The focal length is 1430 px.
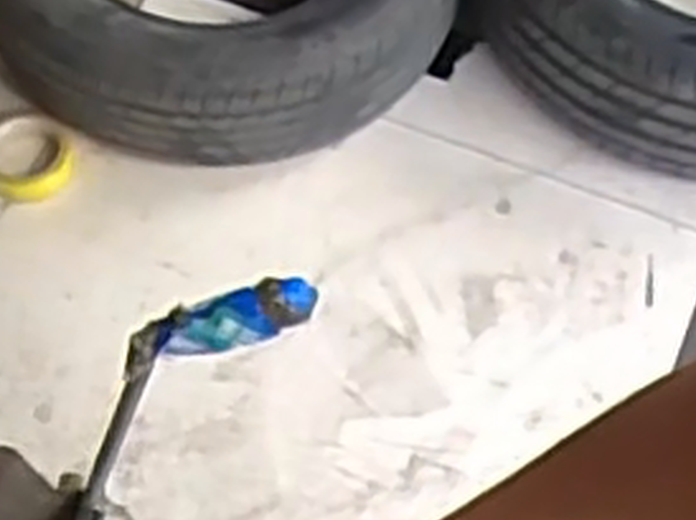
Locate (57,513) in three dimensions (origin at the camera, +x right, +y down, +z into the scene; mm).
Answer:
(-230, 201, 1130)

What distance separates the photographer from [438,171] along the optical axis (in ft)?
5.431

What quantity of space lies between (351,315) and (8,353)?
1.213 ft

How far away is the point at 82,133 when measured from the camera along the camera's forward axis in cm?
163.1

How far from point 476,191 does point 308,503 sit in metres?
0.431

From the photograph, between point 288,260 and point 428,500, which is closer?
point 428,500

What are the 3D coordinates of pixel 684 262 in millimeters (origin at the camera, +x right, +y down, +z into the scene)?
(382, 3, 1617)

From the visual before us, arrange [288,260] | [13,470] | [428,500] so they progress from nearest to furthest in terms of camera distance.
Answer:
[13,470] < [428,500] < [288,260]

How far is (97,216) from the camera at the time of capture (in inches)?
63.39

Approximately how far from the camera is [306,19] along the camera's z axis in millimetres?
1558

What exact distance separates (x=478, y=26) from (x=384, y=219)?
1.012 ft

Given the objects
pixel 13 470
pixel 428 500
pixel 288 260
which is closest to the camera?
pixel 13 470

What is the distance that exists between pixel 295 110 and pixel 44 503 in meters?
0.584

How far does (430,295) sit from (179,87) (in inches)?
13.99

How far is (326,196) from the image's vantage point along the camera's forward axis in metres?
1.626

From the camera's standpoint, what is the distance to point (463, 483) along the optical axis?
147.3 centimetres

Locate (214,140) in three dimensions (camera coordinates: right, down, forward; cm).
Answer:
(-14.7, -13.2, 157.3)

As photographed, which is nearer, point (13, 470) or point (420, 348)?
point (13, 470)

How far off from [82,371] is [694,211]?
0.715 meters

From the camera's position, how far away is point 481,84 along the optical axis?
1707 mm

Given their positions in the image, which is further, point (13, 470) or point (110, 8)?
point (110, 8)

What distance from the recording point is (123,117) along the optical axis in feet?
5.104

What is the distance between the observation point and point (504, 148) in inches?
65.98
